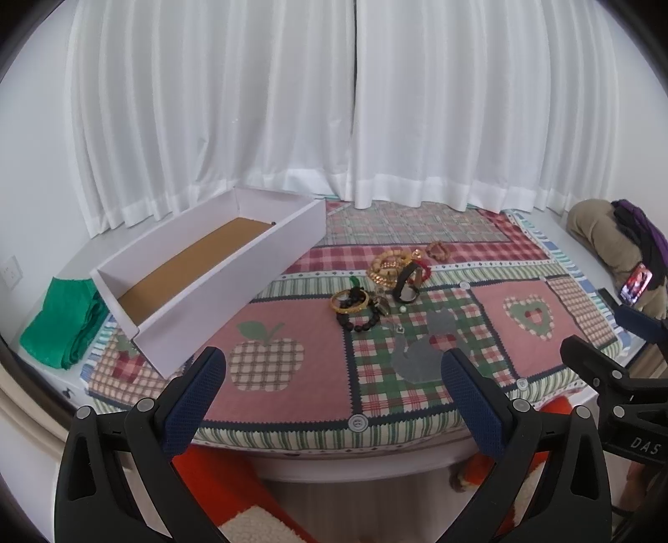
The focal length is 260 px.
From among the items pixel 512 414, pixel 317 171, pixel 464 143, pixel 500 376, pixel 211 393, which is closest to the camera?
pixel 512 414

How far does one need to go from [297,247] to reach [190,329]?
0.278m

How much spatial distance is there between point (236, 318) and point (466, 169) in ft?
2.463

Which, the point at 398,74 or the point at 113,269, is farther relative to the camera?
the point at 398,74

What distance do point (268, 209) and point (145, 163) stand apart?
1.763ft

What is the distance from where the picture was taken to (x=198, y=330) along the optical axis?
13.76 inches

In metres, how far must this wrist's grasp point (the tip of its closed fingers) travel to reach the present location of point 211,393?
0.066

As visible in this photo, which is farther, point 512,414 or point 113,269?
point 113,269

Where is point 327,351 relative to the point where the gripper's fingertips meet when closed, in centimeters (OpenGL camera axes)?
(-0.7, -7.3, -22.7)

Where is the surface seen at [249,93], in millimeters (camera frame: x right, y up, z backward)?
(-247, 547, -599)

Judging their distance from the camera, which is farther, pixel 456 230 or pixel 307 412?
pixel 456 230

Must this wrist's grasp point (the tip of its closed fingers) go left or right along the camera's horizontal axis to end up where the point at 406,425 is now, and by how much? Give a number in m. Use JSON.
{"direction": "right", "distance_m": 0.090}

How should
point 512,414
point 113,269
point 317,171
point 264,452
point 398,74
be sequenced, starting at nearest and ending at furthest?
1. point 512,414
2. point 264,452
3. point 113,269
4. point 398,74
5. point 317,171

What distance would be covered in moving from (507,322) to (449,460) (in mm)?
542

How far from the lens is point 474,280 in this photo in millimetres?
472

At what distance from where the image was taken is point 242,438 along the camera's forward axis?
0.835 ft

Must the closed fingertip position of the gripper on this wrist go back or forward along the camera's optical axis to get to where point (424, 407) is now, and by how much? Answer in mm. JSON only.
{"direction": "forward", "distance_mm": 142}

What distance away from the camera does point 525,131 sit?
23.93 inches

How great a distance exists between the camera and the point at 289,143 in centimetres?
74.1

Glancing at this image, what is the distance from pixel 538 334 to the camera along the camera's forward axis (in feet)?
1.132

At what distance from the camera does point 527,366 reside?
0.978ft

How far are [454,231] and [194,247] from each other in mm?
697

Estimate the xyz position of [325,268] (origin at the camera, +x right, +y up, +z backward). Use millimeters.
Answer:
(-12, 16, -518)

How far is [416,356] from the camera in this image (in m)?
0.342

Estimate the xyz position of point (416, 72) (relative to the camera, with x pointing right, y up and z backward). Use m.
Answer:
(0.241, 0.586, -0.535)

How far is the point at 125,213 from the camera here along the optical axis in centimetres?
75.0

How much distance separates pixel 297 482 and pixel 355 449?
0.587 meters
